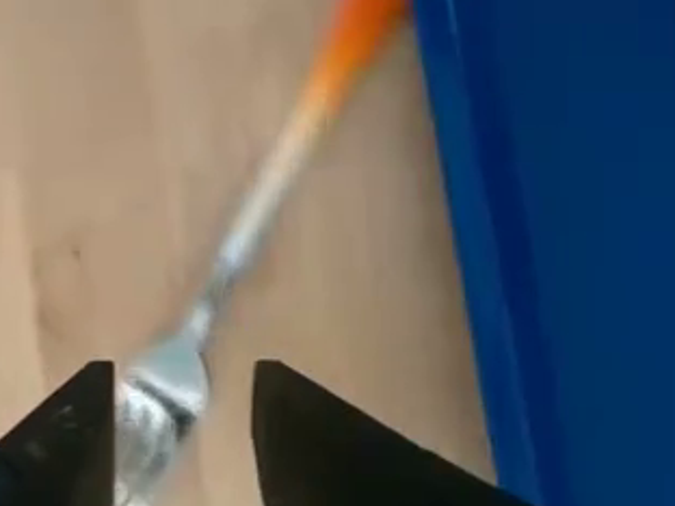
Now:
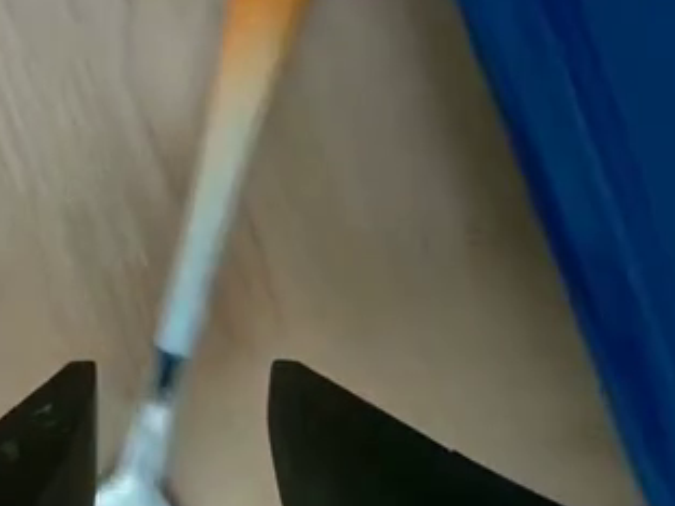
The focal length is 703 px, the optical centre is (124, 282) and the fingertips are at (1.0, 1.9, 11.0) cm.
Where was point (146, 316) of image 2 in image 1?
[217, 245]
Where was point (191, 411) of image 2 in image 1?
[229, 313]
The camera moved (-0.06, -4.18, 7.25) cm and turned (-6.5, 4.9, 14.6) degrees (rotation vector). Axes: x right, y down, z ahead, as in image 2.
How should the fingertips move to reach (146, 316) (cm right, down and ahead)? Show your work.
Same point in image 1: (217, 245)
Lens distortion: small
Corrected for the turn = (217, 245) rotated by (6.5, -4.9, -14.6) degrees = (135, 151)
Parallax in y = 151 - 316 = -165 px
Pixels from centre = 151 - 282 = -131 px
Depth = (focal length · move down - pixels from centre · move ahead) / parallax = (703 · (-4.18) - (-131) · 7.25) / (-165) = (-2938.54 - (-949.75)) / (-165) = -1988.79 / (-165) = 12.1 cm
Right of the camera = (x - centre x) · depth / focal length = (146 - 124) · 12.1 / 703 = 0.4 cm
Down from the camera = (y - centre y) · depth / focal length = (316 - 282) · 12.1 / 703 = 0.6 cm
Offset = (right, down, depth) - fingertips = (0.4, 0.6, 12.1) - (1.0, 1.9, 11.0) = (-0.6, -1.3, 1.1) cm
Between the fingers? no
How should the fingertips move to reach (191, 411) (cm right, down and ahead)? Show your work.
Same point in image 1: (229, 313)
Lens distortion: small
Corrected for the turn = (229, 313) rotated by (6.5, -4.9, -14.6) degrees = (163, 214)
Parallax in y = 214 - 411 = -197 px
Pixels from centre = 214 - 282 = -68 px
Depth = (focal length · move down - pixels from centre · move ahead) / parallax = (703 · (-4.18) - (-68) · 7.25) / (-197) = (-2938.54 - (-493)) / (-197) = -2445.54 / (-197) = 12.4 cm
Right of the camera = (x - centre x) · depth / focal length = (191 - 124) · 12.4 / 703 = 1.2 cm
Down from the camera = (y - centre y) · depth / focal length = (411 - 282) · 12.4 / 703 = 2.3 cm
Offset = (right, down, depth) - fingertips = (1.2, 2.3, 12.4) - (1.0, 1.9, 11.0) = (0.2, 0.4, 1.4) cm
Between the fingers? maybe
